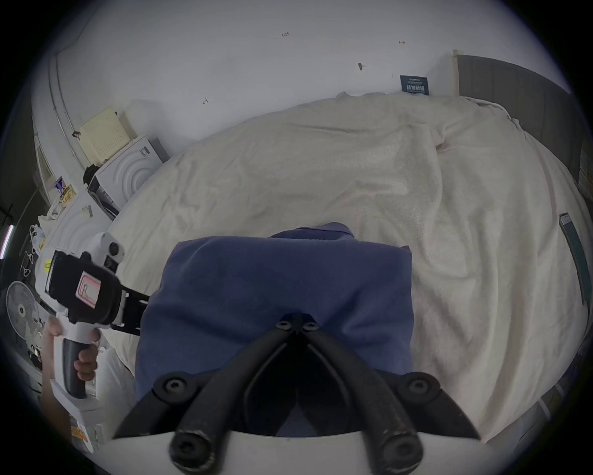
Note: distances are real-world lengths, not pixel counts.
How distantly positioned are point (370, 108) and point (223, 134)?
675 millimetres

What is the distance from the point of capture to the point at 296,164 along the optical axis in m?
0.268

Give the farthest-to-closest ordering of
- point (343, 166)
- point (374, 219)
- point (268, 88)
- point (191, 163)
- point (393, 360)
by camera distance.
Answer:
point (268, 88) > point (191, 163) > point (343, 166) > point (374, 219) > point (393, 360)

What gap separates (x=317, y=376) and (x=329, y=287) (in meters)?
0.056

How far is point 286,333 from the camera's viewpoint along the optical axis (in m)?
0.080

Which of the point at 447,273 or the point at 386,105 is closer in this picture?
the point at 447,273

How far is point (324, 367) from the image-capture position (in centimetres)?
6.1

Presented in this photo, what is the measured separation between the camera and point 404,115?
30.5cm

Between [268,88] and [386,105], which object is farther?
[268,88]

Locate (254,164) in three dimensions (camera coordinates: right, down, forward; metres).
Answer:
(-0.081, -0.141, 0.317)

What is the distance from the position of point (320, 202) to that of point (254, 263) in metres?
0.111

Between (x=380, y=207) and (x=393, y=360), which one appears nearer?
(x=393, y=360)

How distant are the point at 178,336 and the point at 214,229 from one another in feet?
0.496

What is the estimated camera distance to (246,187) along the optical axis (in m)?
0.268

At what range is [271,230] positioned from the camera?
0.192 metres

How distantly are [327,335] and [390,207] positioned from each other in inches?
5.64

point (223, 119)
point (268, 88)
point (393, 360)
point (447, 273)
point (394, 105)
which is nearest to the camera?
point (393, 360)

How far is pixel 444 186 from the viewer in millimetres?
158

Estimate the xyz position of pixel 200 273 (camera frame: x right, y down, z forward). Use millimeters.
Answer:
(-78, 29, 127)

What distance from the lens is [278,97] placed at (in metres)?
0.806

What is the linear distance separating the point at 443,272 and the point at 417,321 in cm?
4.7

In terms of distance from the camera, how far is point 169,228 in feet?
0.910

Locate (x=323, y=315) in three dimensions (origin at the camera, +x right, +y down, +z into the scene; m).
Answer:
(0.018, 0.050, 0.104)
